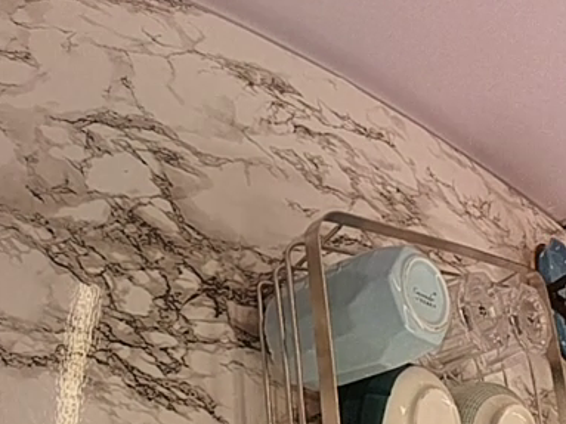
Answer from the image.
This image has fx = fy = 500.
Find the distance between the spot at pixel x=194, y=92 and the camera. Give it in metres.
approx. 0.445m
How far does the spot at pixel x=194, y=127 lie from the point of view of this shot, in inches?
approx. 16.7in
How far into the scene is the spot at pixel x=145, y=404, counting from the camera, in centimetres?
approx. 29.5cm
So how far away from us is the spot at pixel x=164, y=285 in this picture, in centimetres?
approx. 34.3cm
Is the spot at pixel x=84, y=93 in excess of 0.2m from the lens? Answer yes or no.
yes
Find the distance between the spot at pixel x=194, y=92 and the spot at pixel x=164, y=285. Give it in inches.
approx. 7.6in
